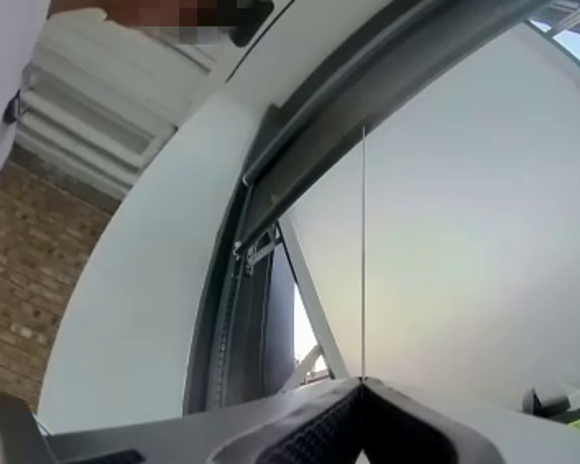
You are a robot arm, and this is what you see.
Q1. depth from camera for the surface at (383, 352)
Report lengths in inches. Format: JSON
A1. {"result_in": 18.6}

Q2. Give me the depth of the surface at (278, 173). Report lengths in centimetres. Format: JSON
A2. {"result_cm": 69.2}

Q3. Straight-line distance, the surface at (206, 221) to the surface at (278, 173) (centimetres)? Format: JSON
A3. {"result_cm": 23.1}

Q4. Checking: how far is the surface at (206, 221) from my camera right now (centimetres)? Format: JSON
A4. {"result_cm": 68.8}

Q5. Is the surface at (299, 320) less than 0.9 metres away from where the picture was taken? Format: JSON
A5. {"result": true}

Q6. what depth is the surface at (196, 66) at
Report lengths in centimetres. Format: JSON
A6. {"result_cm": 144.9}

